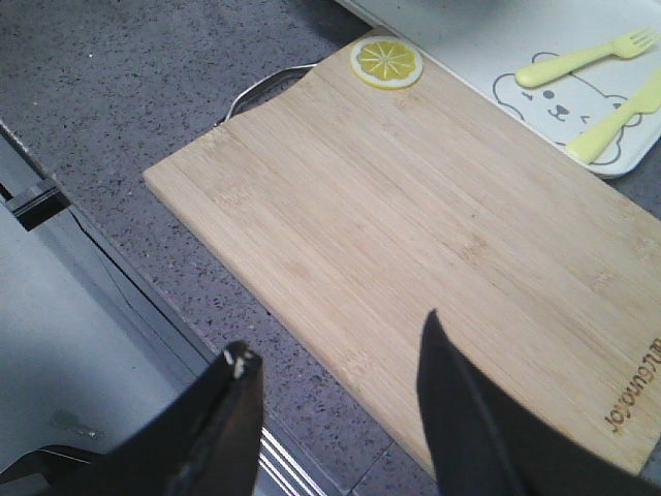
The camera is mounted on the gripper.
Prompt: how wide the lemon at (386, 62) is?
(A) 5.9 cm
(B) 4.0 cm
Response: A

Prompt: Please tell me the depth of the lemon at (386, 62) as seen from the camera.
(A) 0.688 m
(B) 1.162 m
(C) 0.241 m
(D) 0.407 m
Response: D

